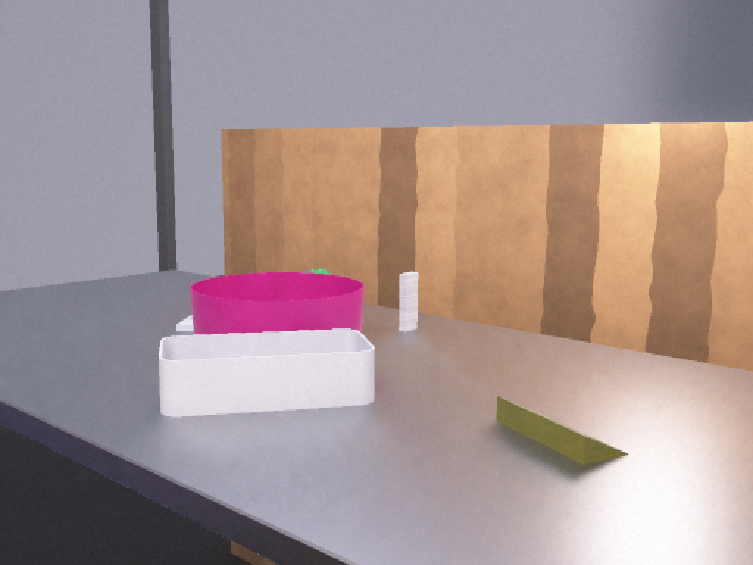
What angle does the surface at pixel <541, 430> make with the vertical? 0 degrees.
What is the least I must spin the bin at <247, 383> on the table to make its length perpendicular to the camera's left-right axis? 77 degrees.
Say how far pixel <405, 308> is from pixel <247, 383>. 0.428 m.
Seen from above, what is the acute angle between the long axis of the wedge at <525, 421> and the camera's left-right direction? 62 degrees.
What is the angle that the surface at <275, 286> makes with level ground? 88 degrees.
